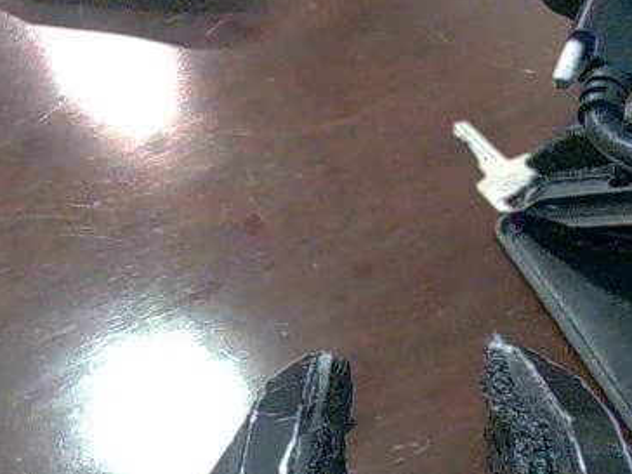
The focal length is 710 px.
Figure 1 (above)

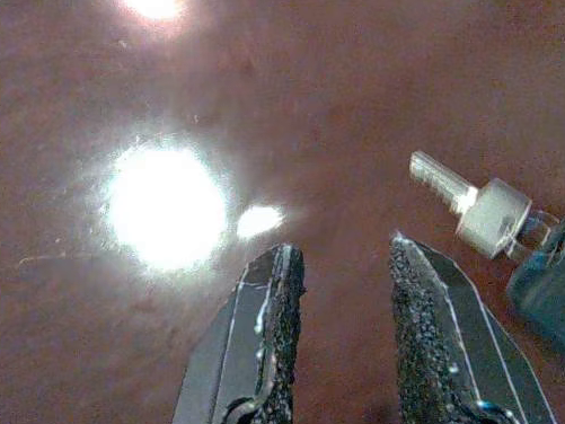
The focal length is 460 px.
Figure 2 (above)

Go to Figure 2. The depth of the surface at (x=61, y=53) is 0.24 meters.
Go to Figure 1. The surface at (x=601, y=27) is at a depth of 0.15 meters.
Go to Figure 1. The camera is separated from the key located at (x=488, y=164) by 0.28 meters.
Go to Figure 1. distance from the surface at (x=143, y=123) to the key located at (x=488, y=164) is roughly 0.16 meters
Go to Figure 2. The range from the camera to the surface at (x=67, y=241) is 0.19 meters.
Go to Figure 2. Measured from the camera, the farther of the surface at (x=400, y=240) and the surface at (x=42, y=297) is the surface at (x=42, y=297).
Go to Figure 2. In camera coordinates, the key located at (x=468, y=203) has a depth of 0.18 meters.
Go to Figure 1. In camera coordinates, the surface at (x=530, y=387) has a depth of 0.09 meters.
